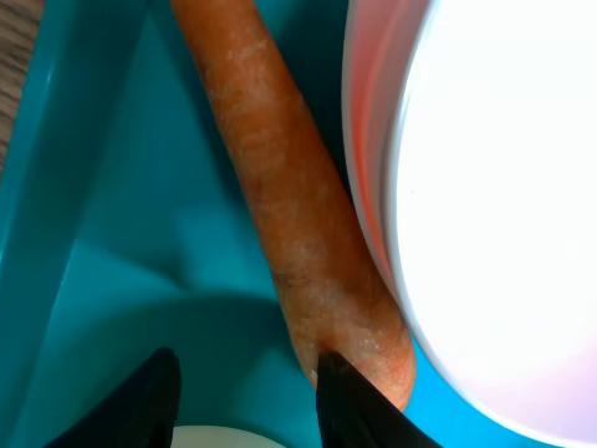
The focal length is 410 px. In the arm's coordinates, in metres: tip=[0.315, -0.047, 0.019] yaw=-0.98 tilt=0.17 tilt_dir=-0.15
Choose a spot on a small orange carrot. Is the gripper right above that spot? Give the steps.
Small orange carrot: at (343, 317)
Going straight down, the gripper lands at: (237, 313)
Offset right in the image ≈ 0.023 m
Offset up in the image ≈ 0.012 m
Image right, in the arm's axes = (cos(yaw), sin(yaw)) = (cos(-0.98), sin(-0.98)) = (0.557, -0.830)
Image up, in the arm's axes = (-sin(yaw), cos(yaw)) = (0.830, 0.557)
Move = offset right × image right + offset up × image up = 0.023 × (0.557, -0.830) + 0.012 × (0.830, 0.557) = (0.023, -0.012) m
Target = tip + move = (0.315, -0.047) + (0.023, -0.012) = (0.338, -0.059) m
Length of the move = √(0.023² + (-0.012)²) = 0.026 m
Lined up (within 0.02 m)? 0.026 ≥ 0.02, so no
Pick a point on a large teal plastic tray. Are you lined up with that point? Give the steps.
Large teal plastic tray: at (122, 271)
Going straight down, the gripper lands at: (237, 313)
Offset right in the image ≈ -0.031 m
Offset up in the image ≈ 0.015 m
Image right, in the arm's axes = (cos(yaw), sin(yaw)) = (cos(-0.98), sin(-0.98)) = (0.557, -0.830)
Image up, in the arm's axes = (-sin(yaw), cos(yaw)) = (0.830, 0.557)
Move = offset right × image right + offset up × image up = -0.031 × (0.557, -0.830) + 0.015 × (0.830, 0.557) = (-0.005, 0.034) m
Target = tip + move = (0.315, -0.047) + (-0.005, 0.034) = (0.310, -0.013) m
Length of the move = √((-0.005)² + 0.034²) = 0.034 m
Lined up (within 0.02 m)? 0.034 ≥ 0.02, so no
